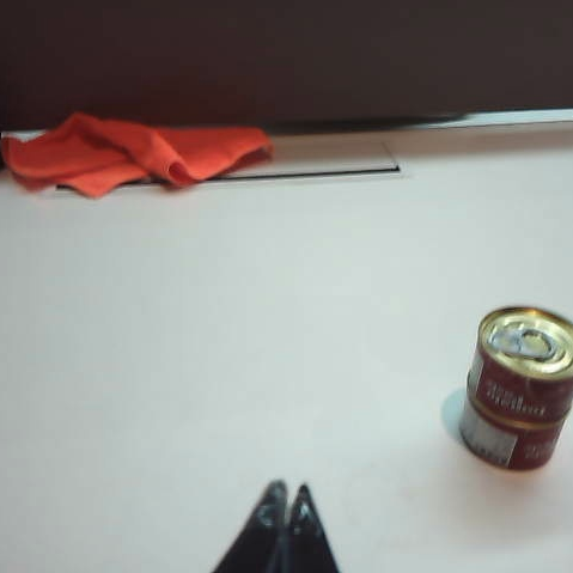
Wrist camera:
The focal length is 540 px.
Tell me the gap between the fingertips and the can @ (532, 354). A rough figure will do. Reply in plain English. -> Around 8 in to the can @ (532, 354).
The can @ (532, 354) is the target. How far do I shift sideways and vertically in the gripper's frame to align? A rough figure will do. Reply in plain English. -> It's 4 in right and 3 in down.
